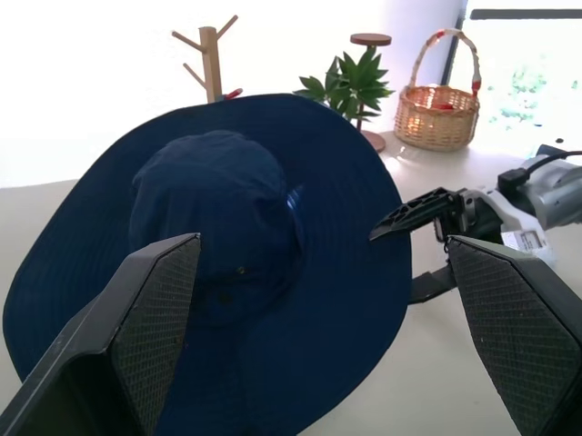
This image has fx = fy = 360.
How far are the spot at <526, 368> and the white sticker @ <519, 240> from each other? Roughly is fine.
0.23 meters.

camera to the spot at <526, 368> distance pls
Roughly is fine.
0.07 meters.

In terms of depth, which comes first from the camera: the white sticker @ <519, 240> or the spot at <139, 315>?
The spot at <139, 315>.

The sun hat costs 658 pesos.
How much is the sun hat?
658 pesos

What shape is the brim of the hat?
The brim is wide and roundish, with a gently wavy outline.

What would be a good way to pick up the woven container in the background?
Lift it by its arched handle.

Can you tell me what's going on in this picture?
A robot gripper's view shows a dark blue wide-brimmed hat in front of a pale surface, with another robotic gripper at its right edge and a wooden stand, a green plant and a wicker basket behind.

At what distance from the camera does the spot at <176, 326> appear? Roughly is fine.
0.09 meters.

